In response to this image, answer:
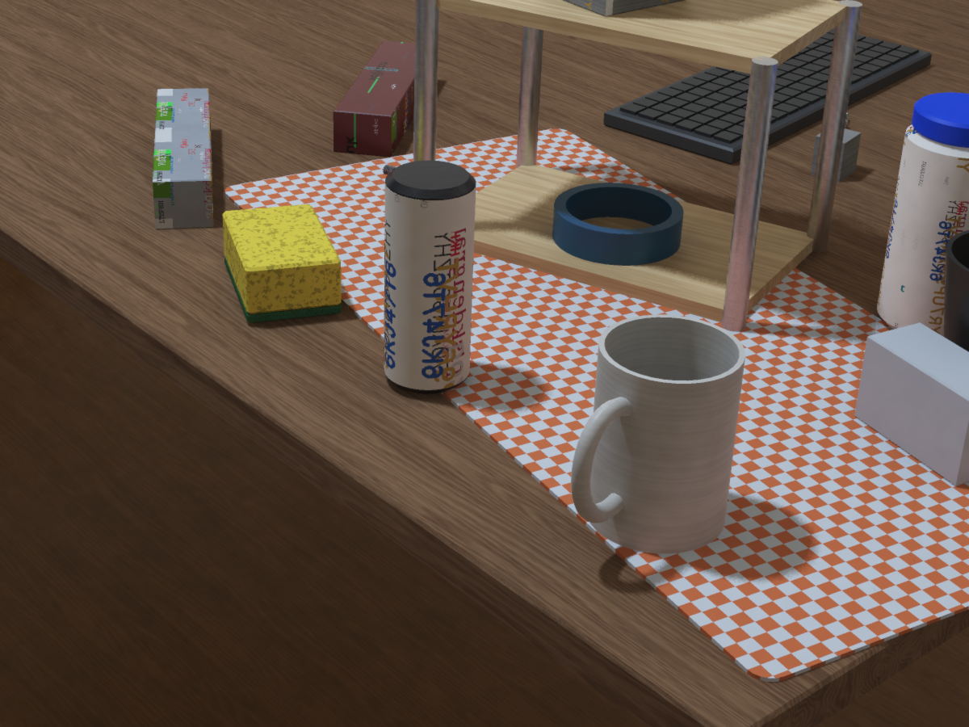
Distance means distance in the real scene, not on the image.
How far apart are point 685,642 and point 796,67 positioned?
859 mm

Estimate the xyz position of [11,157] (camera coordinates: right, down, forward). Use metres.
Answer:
(-0.377, -0.164, 1.339)

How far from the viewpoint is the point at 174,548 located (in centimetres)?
224.8

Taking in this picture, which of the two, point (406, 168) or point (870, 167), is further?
point (870, 167)

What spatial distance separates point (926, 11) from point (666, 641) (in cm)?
115.5

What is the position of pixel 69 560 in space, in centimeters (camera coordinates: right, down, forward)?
(-54.7, 25.9, 221.6)

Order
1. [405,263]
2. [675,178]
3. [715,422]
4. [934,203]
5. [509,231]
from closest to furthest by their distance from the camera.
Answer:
[715,422] < [405,263] < [934,203] < [509,231] < [675,178]

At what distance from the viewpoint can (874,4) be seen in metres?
1.80

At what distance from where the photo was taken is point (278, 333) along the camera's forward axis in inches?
42.93

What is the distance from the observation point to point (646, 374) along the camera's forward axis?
913 mm

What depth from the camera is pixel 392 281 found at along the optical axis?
993 millimetres

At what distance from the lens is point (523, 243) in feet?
3.93

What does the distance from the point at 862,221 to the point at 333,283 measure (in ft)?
1.42

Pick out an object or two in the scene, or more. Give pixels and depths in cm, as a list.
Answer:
- box [378, 103]: 137.2 cm
- can [428, 275]: 98.0 cm

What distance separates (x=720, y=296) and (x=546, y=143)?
32.0 cm

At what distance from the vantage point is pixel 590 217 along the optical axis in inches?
48.83

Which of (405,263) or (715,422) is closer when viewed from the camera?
(715,422)

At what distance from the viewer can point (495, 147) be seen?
138.8 centimetres
